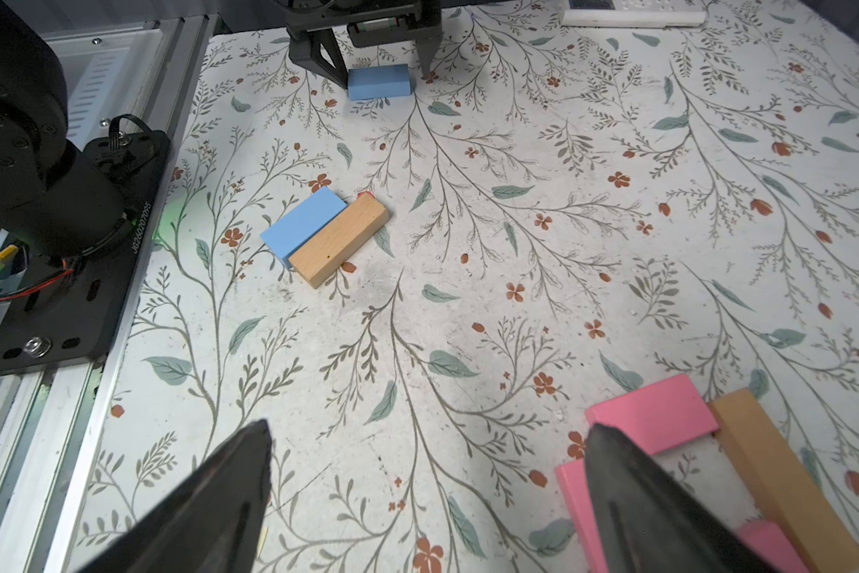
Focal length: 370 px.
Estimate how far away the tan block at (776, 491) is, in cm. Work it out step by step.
Actual span ≈ 3.0 cm
Edge pixels: (757, 505), (807, 470)
Span in pixels = √((807 - 757)² + (505 - 470)²) = 61 px
Distance from the camera = focal length · actual span / span in pixels = 370 · 3.0 / 61 = 18.2 cm
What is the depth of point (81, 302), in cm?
25.0
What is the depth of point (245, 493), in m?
0.079
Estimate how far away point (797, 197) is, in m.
0.295
